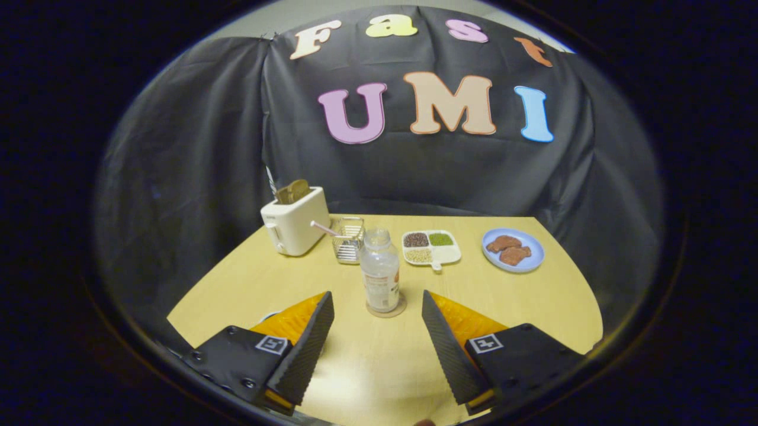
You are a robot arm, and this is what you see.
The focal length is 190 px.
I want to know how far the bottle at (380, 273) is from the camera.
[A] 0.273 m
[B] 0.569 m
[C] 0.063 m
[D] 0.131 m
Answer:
A
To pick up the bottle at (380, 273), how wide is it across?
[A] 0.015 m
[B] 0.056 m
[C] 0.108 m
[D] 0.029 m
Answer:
B
